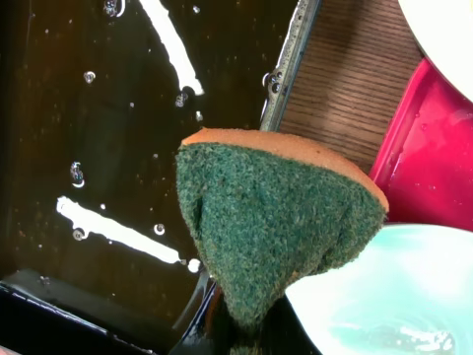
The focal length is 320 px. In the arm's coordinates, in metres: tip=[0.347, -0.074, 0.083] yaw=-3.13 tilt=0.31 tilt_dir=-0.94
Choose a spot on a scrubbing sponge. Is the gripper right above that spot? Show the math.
Scrubbing sponge: pixel (284, 208)
Spot straight below the gripper: (276, 206)
Gap right in the image ≈ 0.011 m
Gap up in the image ≈ 0.032 m
Image right, in the arm's axes = (cos(yaw), sin(yaw)) = (cos(-3.13), sin(-3.13)) = (-1.000, -0.012)
Image up, in the arm's axes = (-sin(yaw), cos(yaw)) = (0.012, -1.000)
Move = gap right × image right + gap up × image up = 0.011 × (-1.000, -0.012) + 0.032 × (0.012, -1.000) = (-0.011, -0.032) m
Goal = tip + move = (0.347, -0.074) + (-0.011, -0.032) = (0.336, -0.106) m
Distance to move = √((-0.011)² + (-0.032)²) = 0.034 m
Lined up (within 0.02 m)? 0.034 ≥ 0.02, so no
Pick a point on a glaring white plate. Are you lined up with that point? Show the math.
Glaring white plate: pixel (439, 292)
Spot straight below the gripper: (276, 206)
Gap right in the image ≈ 0.087 m
Gap up in the image ≈ -0.037 m
Image right, in the arm's axes = (cos(yaw), sin(yaw)) = (cos(-3.13), sin(-3.13)) = (-1.000, -0.012)
Image up, in the arm's axes = (-sin(yaw), cos(yaw)) = (0.012, -1.000)
Move = gap right × image right + gap up × image up = 0.087 × (-1.000, -0.012) + (-0.037) × (0.012, -1.000) = (-0.087, 0.036) m
Goal = tip + move = (0.347, -0.074) + (-0.087, 0.036) = (0.260, -0.038) m
Distance to move = √((-0.087)² + 0.036²) = 0.094 m
Lined up (within 0.02 m)? 0.094 ≥ 0.02, so no
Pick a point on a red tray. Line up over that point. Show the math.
Red tray: pixel (466, 176)
Spot straight below the gripper: (276, 206)
Gap right in the image ≈ 0.096 m
Gap up in the image ≈ 0.022 m
Image right, in the arm's axes = (cos(yaw), sin(yaw)) = (cos(-3.13), sin(-3.13)) = (-1.000, -0.012)
Image up, in the arm's axes = (-sin(yaw), cos(yaw)) = (0.012, -1.000)
Move = gap right × image right + gap up × image up = 0.096 × (-1.000, -0.012) + 0.022 × (0.012, -1.000) = (-0.096, -0.023) m
Goal = tip + move = (0.347, -0.074) + (-0.096, -0.023) = (0.251, -0.097) m
Distance to move = √((-0.096)² + (-0.023)²) = 0.099 m
Lined up to begin with (within 0.02 m)? 0.099 ≥ 0.02, so no
